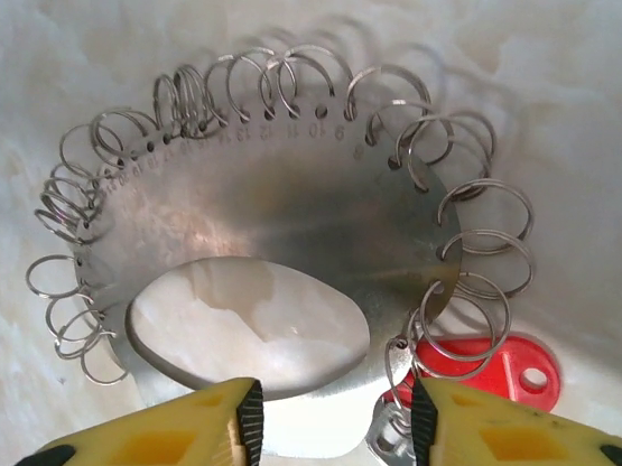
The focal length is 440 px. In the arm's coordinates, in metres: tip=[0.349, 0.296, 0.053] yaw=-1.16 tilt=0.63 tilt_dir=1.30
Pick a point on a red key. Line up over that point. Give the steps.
Red key: at (503, 379)
Where the gripper would land: (403, 347)
Gap right in the picture ≈ 0.027 m
Gap up in the picture ≈ -0.005 m
Picture right, in the arm's axes = (cos(yaw), sin(yaw)) = (cos(-1.16), sin(-1.16)) = (0.399, -0.917)
Picture up, in the arm's axes = (-sin(yaw), cos(yaw)) = (0.917, 0.399)
Move = gap right × picture right + gap up × picture up = 0.027 × (0.399, -0.917) + (-0.005) × (0.917, 0.399) = (0.006, -0.027) m
Target = tip + move = (0.349, 0.296) + (0.006, -0.027) = (0.355, 0.269) m
Distance to move = √(0.006² + (-0.027)²) = 0.028 m
Lined up to begin with (within 0.02 m)? 0.028 ≥ 0.02, so no
